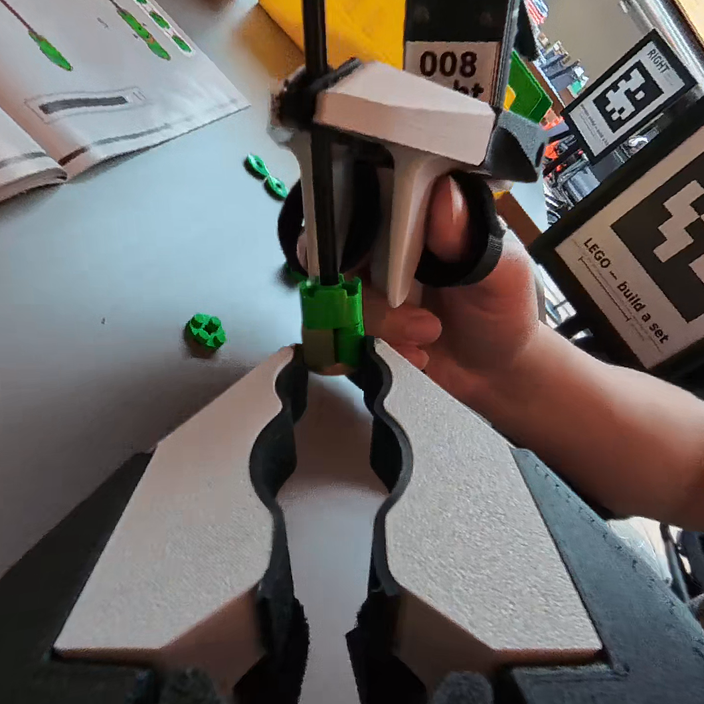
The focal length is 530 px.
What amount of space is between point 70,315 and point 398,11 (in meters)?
0.433

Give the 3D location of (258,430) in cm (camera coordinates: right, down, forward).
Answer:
(-1.8, 1.5, 9.8)

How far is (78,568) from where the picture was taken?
0.071 meters

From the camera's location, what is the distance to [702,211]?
24.91 inches

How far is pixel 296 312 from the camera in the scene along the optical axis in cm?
27.2

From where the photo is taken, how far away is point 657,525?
61.1 centimetres

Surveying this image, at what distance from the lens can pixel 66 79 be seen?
235 mm

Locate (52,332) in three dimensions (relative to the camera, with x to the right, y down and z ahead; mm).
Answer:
(-94, -5, 165)

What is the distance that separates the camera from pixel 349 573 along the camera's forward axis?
19.7 cm

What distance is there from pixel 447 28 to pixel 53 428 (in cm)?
21.3

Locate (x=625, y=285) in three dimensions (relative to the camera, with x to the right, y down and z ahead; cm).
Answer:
(34.0, -7.8, 68.6)

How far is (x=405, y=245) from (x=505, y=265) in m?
0.062

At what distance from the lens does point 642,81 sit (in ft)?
5.405

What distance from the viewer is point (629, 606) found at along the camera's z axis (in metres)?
0.067

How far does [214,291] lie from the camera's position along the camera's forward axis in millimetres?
234
